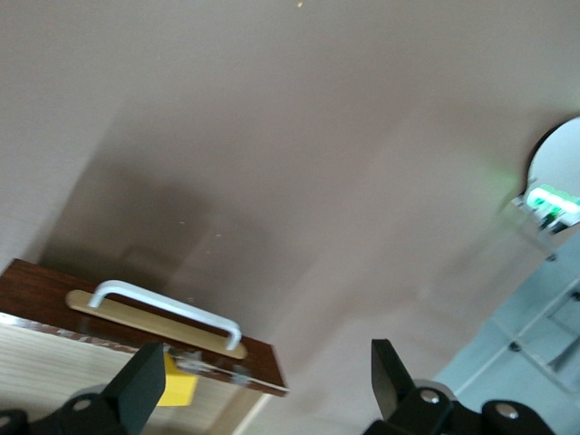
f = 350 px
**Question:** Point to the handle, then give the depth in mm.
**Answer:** x=168, y=311, 409 millimetres

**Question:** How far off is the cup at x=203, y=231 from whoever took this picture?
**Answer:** I don't see the cup anywhere in the frame.

